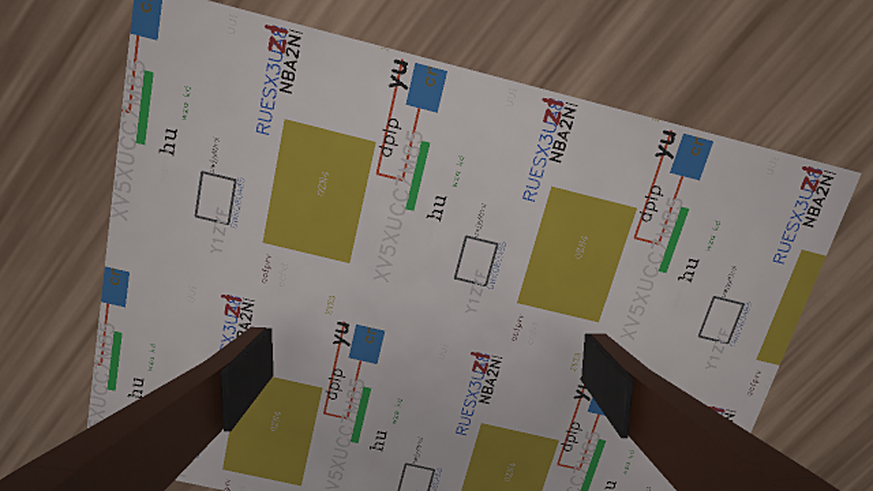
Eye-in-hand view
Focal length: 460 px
fingertip plane to the sheet of paper near (433,258) (centimetres)	4.2
Cam-frame gripper up/down to face the sheet of paper near (433,258)	up
the point at (205,154) distance (gripper tips) (centimetres)	12.1
Aim at the point at (378,428) image vertical direction	down
the point at (138,308) from gripper fingertips (centimetres)	13.3
